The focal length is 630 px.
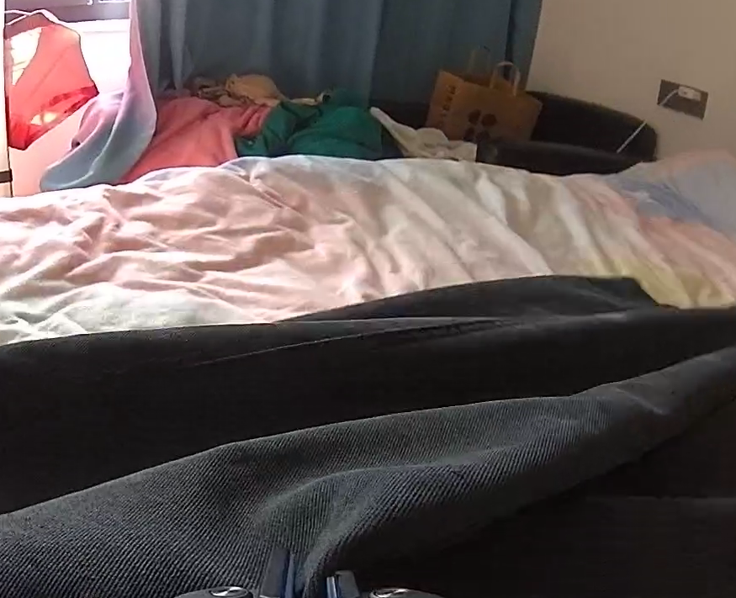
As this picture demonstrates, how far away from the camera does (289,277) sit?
19.91 inches

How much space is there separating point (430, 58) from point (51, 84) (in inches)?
48.28

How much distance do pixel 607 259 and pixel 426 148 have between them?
91.8cm

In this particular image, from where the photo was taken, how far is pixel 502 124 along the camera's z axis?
1863mm

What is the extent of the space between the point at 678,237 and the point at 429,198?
42.3 centimetres

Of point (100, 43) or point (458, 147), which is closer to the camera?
point (100, 43)

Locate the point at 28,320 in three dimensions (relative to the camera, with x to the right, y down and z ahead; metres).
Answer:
(-0.235, 0.008, 0.393)

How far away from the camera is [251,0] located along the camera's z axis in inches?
63.01

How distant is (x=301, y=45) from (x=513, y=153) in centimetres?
75.1

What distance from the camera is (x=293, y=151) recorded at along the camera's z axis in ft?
4.511

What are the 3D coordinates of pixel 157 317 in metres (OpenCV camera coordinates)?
(-0.144, 0.010, 0.419)

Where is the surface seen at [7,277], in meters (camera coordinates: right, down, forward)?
(-0.272, -0.027, 0.426)

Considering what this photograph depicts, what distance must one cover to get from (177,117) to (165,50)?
18.5cm

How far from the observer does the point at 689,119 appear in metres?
1.652

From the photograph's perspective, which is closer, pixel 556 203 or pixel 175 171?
pixel 175 171

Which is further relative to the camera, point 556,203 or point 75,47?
point 75,47

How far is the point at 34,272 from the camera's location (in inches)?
17.26

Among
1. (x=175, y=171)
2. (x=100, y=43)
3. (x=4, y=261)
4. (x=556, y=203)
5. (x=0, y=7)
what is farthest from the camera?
(x=100, y=43)

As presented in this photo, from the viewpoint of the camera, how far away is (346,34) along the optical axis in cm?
177.5

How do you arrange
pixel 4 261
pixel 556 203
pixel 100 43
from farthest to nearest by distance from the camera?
pixel 100 43 > pixel 556 203 > pixel 4 261

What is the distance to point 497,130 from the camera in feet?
6.129

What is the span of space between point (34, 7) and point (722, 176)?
68.62 inches

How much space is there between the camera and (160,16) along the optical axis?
1333 mm
